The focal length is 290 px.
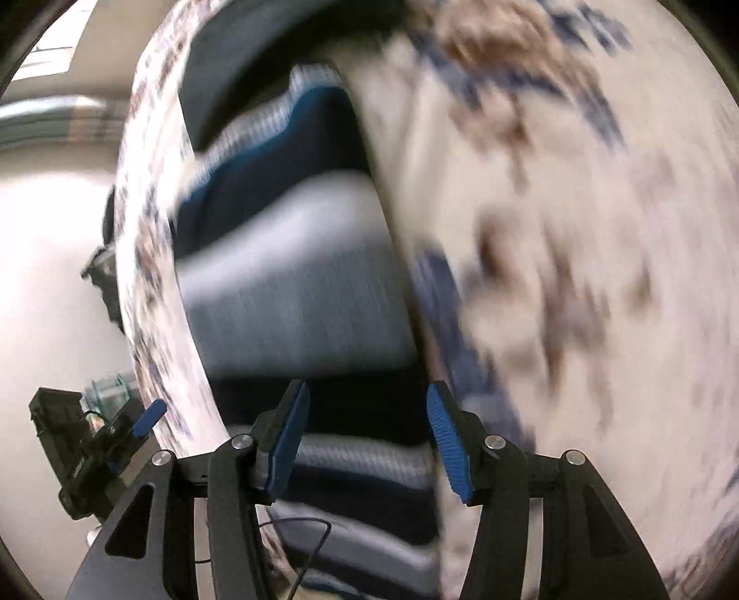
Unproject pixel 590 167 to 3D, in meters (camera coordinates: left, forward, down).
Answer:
(-0.115, 0.097, -0.076)

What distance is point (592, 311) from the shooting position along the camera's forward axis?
0.381 feet

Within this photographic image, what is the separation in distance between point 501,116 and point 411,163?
0.06m

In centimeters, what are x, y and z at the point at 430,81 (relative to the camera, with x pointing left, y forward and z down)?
(-3.9, 12.6, -14.0)

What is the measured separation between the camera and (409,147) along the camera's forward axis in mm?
144

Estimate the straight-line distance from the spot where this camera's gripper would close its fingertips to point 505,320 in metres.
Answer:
0.08

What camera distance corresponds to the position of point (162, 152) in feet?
1.03

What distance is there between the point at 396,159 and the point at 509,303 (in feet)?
0.34

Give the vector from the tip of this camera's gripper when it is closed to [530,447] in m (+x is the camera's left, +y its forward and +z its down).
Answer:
(-0.103, 0.016, 0.047)

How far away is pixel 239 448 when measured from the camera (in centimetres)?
7.5

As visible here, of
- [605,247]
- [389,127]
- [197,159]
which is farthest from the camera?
[197,159]

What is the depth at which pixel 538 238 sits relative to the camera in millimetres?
125

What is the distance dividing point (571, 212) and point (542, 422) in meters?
0.12

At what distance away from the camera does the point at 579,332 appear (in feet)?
0.40

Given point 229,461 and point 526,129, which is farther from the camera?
point 526,129

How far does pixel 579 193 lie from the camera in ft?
0.35

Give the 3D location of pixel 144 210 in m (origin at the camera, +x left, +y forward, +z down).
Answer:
(0.387, 0.364, -0.182)

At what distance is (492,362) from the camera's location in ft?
0.50

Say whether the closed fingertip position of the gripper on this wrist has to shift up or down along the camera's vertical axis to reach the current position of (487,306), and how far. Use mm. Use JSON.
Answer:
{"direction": "up", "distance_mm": 41}

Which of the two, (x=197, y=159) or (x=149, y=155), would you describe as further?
(x=149, y=155)

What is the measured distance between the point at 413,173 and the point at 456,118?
4.3cm

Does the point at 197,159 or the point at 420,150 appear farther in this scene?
the point at 197,159

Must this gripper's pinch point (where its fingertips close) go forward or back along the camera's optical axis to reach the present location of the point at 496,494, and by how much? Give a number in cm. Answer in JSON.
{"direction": "back", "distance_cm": 7.2}

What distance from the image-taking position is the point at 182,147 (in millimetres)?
274

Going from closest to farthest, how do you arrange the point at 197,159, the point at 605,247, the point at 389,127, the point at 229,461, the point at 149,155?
the point at 229,461 < the point at 605,247 < the point at 389,127 < the point at 197,159 < the point at 149,155

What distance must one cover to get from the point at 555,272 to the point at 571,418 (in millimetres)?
87

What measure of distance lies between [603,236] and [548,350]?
7.0 cm
